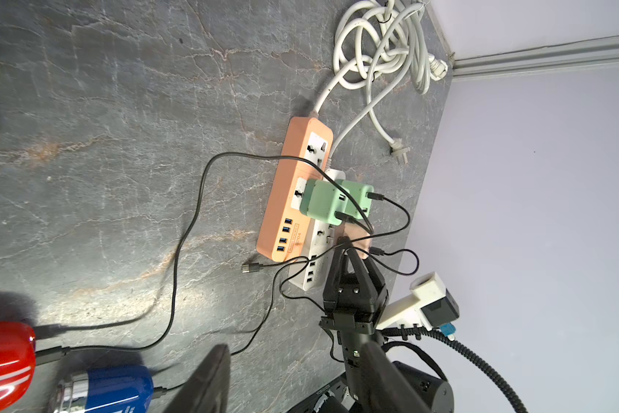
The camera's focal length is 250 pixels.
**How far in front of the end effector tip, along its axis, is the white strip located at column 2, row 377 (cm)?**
about 3.0 cm

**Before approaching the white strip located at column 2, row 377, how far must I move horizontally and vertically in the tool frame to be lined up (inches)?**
6.8 in left, 2.3 in down

